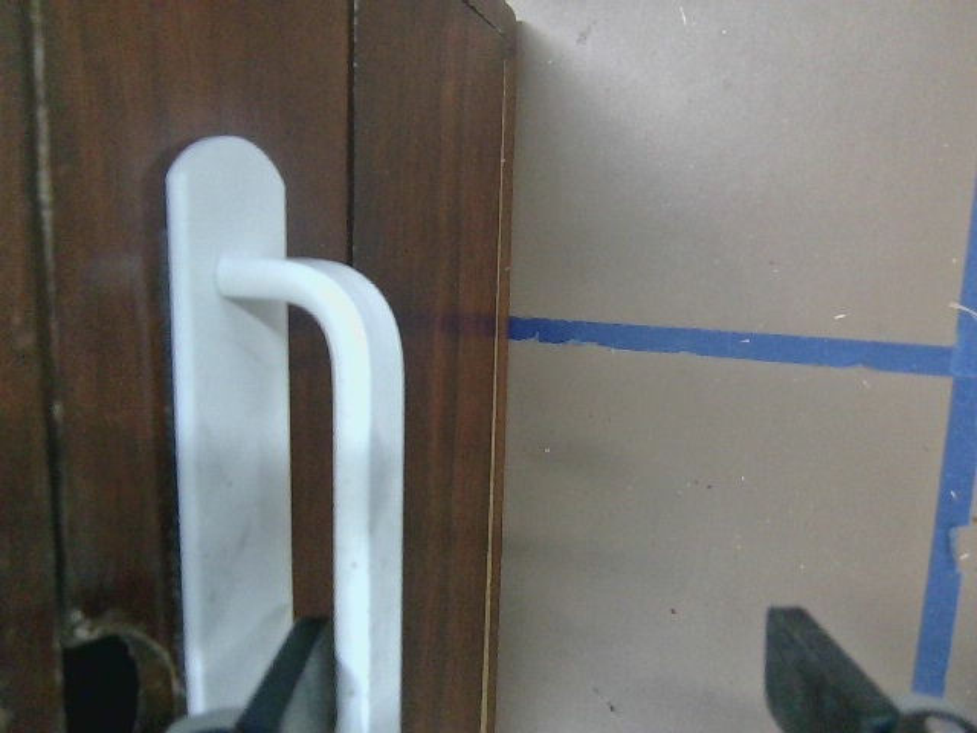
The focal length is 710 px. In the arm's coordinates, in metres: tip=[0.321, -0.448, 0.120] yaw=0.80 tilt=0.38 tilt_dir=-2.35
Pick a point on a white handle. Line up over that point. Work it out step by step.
White handle: at (225, 191)
Spot straight below the gripper: (641, 490)
Gap right in the image ≈ -0.046 m
Gap up in the image ≈ 0.093 m
Image right, in the arm's axes = (cos(yaw), sin(yaw)) = (cos(0.80), sin(0.80)) = (0.697, 0.717)
Image up, in the arm's axes = (-sin(yaw), cos(yaw)) = (-0.717, 0.697)
Move = gap right · image right + gap up · image up = -0.046 · (0.697, 0.717) + 0.093 · (-0.717, 0.697) = (-0.099, 0.032) m
New position = tip + move = (0.321, -0.448) + (-0.099, 0.032) = (0.222, -0.416) m
Distance to move = √((-0.099)² + 0.032²) = 0.104 m
Lined up before the move (within 0.02 m)? 0.104 ≥ 0.02, so no
